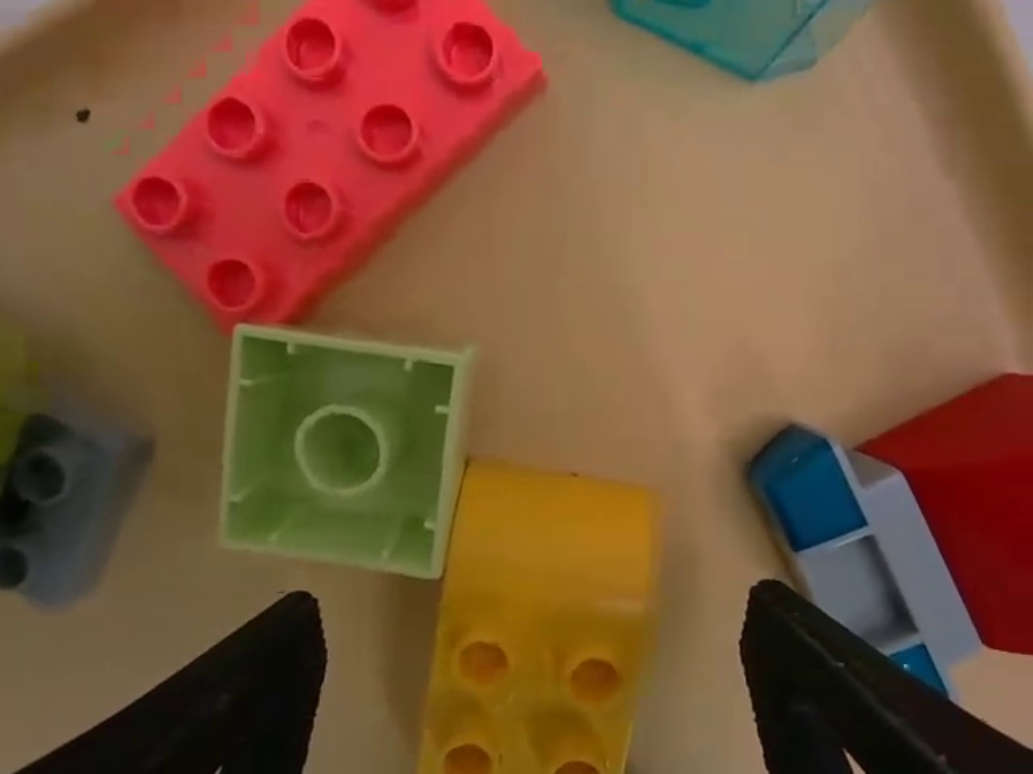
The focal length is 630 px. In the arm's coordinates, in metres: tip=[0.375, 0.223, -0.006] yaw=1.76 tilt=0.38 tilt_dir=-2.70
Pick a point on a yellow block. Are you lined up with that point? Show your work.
Yellow block: at (544, 557)
Spot straight below the gripper: (533, 621)
Gap right in the image ≈ 0.002 m
Gap up in the image ≈ 0.009 m
Image right, in the arm's axes = (cos(yaw), sin(yaw)) = (cos(1.76), sin(1.76)) = (-0.188, 0.982)
Image up, in the arm's axes = (-sin(yaw), cos(yaw)) = (-0.982, -0.188)
Move = gap right · image right + gap up · image up = 0.002 · (-0.188, 0.982) + 0.009 · (-0.982, -0.188) = (-0.009, 0.000) m
New position = tip + move = (0.375, 0.223) + (-0.009, 0.000) = (0.366, 0.223) m
Length of the move = √((-0.009)² + 0.000²) = 0.009 m
Lined up (within 0.02 m)? 0.009 < 0.02, so yes
